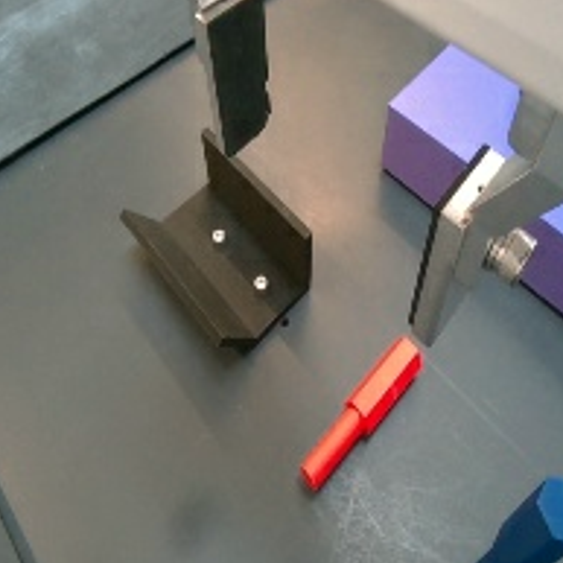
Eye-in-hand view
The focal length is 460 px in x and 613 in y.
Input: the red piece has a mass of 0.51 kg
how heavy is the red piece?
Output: the red piece has a mass of 0.51 kg.
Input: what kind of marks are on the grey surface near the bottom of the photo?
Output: pale scuffs and scratches
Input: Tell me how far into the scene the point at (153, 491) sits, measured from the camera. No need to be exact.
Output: About 29 centimeters.
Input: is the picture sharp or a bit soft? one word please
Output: soft
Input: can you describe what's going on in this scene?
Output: a gripper's two jaws reach in from the top and right over a grey work surface. below them are a dark angled bracket and a red piece with a thicker faceted end, with a purple block behind the right jaw. part of a blue faceted object shows in the bottom right corner.
